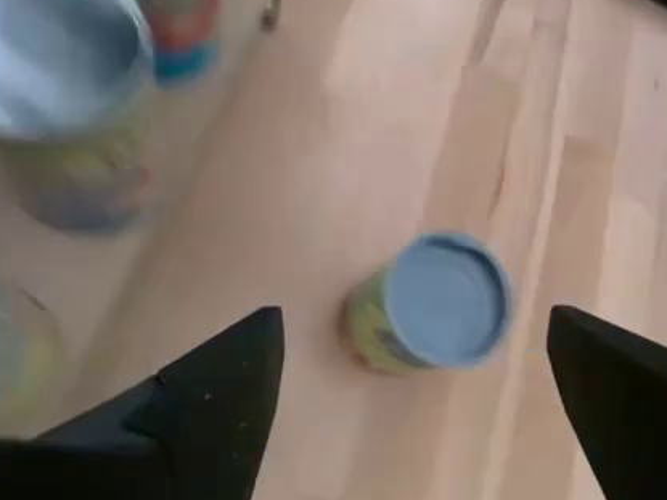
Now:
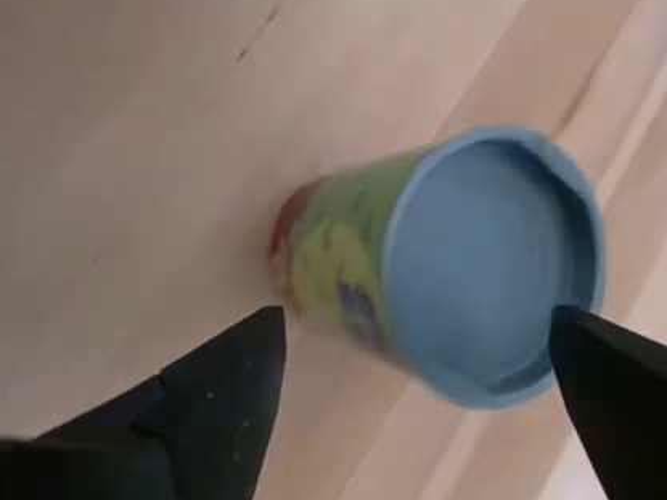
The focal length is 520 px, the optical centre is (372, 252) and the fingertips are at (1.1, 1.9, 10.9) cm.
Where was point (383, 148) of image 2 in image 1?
[383, 254]
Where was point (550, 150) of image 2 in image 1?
[457, 235]
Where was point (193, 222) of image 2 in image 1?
[295, 331]
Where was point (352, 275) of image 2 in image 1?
[379, 324]
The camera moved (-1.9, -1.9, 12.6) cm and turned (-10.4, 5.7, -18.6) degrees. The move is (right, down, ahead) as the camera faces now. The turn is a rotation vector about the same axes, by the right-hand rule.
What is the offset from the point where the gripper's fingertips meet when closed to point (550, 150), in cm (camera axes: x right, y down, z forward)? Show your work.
Match in image 1: (457, 235)
Lens distortion: small
Corrected for the turn = (457, 235) rotated by (10.4, -5.7, 18.6) degrees = (423, 161)
Shift in x = 423 - 550 = -127 px
Pixels from centre = 423 - 372 = 51 px
Depth = (focal length * move right - pixels from centre * move ahead) / shift = (520 * (-1.9) - 51 * 12.6) / (-127) = (-988 - 642.6) / (-127) = -1630.6 / (-127) = 12.8 cm
Right of the camera = (x - centre x) * depth / focal length = (550 - 372) * 12.8 / 520 = 4.4 cm
Down from the camera = (y - centre y) * depth / focal length = (150 - 252) * 12.8 / 520 = -2.5 cm
From the fingertips = (right, down, depth) - fingertips = (4.4, -2.5, 12.8) - (1.1, 1.9, 10.9) = (3.3, -4.4, 1.9) cm
Between the fingers? no
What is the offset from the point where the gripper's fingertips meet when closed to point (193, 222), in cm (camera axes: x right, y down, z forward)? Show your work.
Match in image 1: (295, 331)
Lens distortion: small
Corrected for the turn = (295, 331) rotated by (10.4, -5.7, 18.6) degrees = (236, 201)
Shift in x = 236 - 193 = 43 px
Pixels from centre = 236 - 372 = -136 px
Depth = (focal length * move right - pixels from centre * move ahead) / shift = (520 * (-1.9) - (-136) * 12.6) / 43 = (-988 - (-1713.6)) / 43 = 725.6 / 43 = 16.9 cm
Right of the camera = (x - centre x) * depth / focal length = (193 - 372) * 16.9 / 520 = -5.8 cm
Down from the camera = (y - centre y) * depth / focal length = (222 - 252) * 16.9 / 520 = -1.0 cm
From the fingertips = (right, down, depth) - fingertips = (-5.8, -1.0, 16.9) - (1.1, 1.9, 10.9) = (-6.9, -2.9, 6.0) cm
Between the fingers? no
